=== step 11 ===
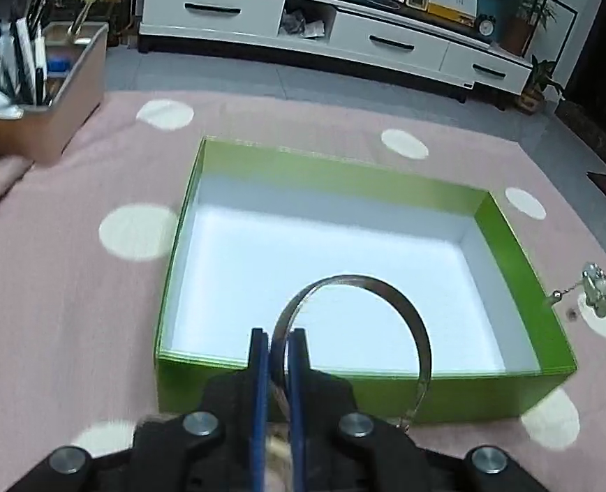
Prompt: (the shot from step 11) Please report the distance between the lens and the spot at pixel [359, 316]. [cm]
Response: 34

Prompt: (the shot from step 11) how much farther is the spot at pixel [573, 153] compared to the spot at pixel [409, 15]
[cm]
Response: 40

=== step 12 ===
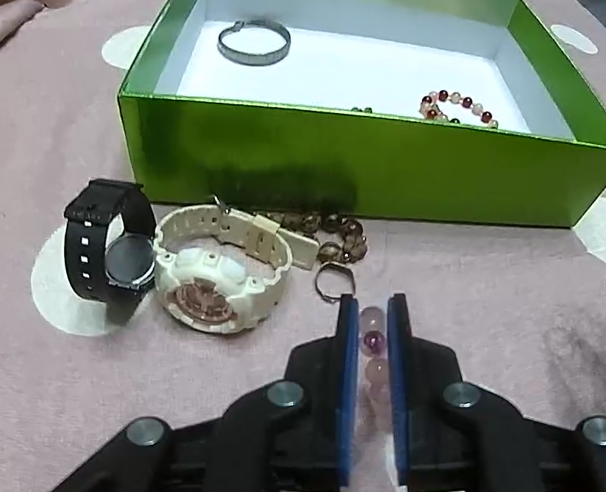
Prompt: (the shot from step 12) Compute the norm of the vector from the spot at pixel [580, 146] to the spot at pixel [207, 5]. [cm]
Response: 31

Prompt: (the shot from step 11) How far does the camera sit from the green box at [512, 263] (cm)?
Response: 34

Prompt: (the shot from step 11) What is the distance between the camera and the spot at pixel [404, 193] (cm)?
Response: 39

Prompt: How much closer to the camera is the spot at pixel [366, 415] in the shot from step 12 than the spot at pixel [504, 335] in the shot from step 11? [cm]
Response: 15

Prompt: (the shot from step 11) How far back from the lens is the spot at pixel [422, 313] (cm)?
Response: 35

